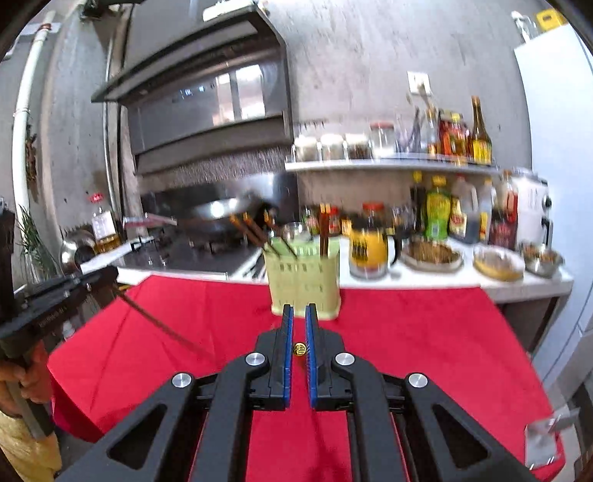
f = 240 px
1. I need to know: is the surface at (339, 59) over 50 centimetres from the camera?
1. Yes 2. No
1
2. I need to know: is the surface at (151, 241) over 200 centimetres from the camera?
1. Yes 2. No
2
3. I need to know: is the surface at (99, 321) over 30 centimetres from the camera?
1. No 2. Yes
2
4. I need to know: is the surface at (384, 81) over 30 centimetres from the camera?
1. Yes 2. No
1
5. I need to know: is the surface at (375, 355) over 60 centimetres from the camera?
1. No 2. Yes
1
6. I need to know: is the surface at (212, 371) over 74 centimetres from the camera?
1. No 2. Yes
1
7. the depth at the surface at (242, 385)?
1. 19.9 centimetres 2. 6.0 centimetres 3. 11.0 centimetres
2
